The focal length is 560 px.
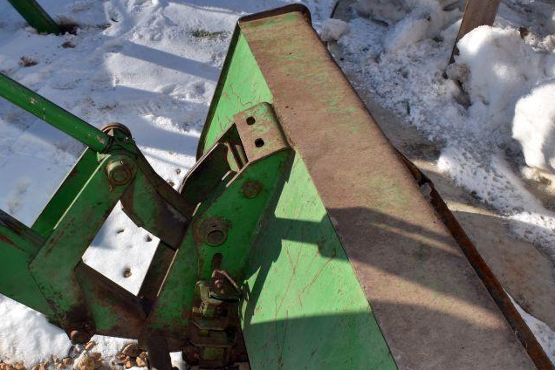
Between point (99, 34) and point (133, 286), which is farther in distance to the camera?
point (99, 34)

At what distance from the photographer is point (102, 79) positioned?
4027mm

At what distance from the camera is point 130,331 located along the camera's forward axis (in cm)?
190

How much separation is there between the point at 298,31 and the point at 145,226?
1.05 meters

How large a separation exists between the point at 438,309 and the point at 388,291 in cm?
11

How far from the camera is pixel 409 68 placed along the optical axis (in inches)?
171

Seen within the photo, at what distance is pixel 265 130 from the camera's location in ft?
5.77

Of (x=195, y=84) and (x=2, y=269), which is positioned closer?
(x=2, y=269)

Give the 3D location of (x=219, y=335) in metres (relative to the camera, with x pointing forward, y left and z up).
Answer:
(2.04, 0.22, -0.56)

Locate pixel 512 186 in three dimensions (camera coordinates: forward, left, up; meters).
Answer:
(3.42, -1.36, -0.02)

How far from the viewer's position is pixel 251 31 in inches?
89.8

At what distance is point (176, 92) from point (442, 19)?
2.20 metres

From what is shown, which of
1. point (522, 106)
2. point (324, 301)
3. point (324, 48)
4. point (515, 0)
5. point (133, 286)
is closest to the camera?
point (324, 301)

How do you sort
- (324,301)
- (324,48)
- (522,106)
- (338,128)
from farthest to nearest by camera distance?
(522,106), (324,48), (338,128), (324,301)

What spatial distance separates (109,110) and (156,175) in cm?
218

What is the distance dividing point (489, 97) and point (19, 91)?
3.15 meters

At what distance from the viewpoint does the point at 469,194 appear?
340cm

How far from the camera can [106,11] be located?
4.76 metres

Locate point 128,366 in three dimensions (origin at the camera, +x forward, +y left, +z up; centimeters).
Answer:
(229, 64, -78)

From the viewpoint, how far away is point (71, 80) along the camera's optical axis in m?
3.97

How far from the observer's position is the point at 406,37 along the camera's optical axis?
176 inches

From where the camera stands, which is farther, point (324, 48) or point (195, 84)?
point (195, 84)

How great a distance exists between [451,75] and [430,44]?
51 cm
